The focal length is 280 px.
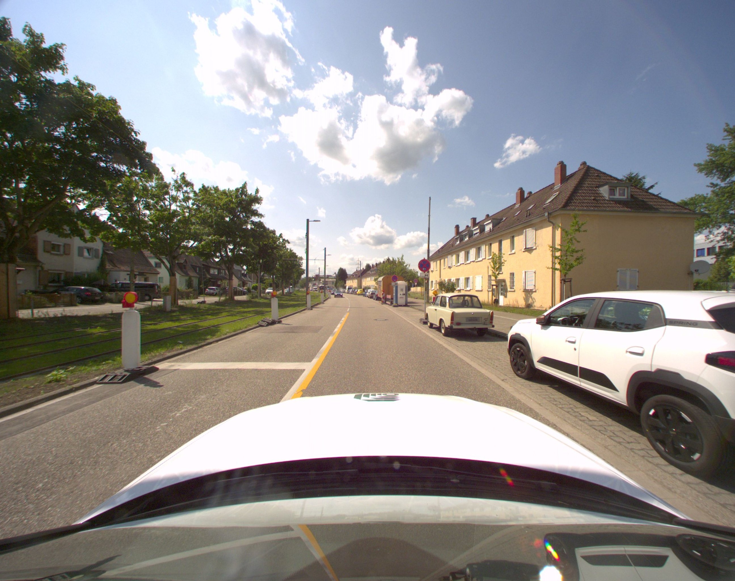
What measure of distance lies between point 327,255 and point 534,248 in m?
42.9

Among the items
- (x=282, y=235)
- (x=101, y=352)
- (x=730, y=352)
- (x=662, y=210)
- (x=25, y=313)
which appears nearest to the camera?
(x=730, y=352)

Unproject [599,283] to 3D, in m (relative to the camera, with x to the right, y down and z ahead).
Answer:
(13.87, -0.35, 16.83)

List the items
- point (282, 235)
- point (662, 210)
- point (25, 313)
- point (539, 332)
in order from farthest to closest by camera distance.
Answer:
point (282, 235)
point (662, 210)
point (25, 313)
point (539, 332)

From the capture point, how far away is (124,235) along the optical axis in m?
19.3

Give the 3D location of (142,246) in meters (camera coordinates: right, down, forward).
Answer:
(-16.95, -3.05, 20.27)

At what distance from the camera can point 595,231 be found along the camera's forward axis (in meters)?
16.8

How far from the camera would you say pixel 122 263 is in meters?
33.8

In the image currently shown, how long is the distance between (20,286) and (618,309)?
3774cm

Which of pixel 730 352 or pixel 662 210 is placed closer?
pixel 730 352

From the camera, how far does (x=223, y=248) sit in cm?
3402

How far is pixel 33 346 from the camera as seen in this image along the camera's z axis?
7.74 metres

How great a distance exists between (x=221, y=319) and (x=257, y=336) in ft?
23.6

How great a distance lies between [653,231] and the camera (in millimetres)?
17093

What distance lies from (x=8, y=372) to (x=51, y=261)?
3006cm

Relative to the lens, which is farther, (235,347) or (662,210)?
(662,210)

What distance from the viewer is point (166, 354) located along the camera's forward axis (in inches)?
263

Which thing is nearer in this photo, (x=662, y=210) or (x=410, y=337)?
(x=410, y=337)

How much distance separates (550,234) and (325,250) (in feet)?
145

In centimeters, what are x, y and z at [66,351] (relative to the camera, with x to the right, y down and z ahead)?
(-795, 161, 714)

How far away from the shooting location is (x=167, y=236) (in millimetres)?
19900

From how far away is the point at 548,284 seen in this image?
17.7 meters

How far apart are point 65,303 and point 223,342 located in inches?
904
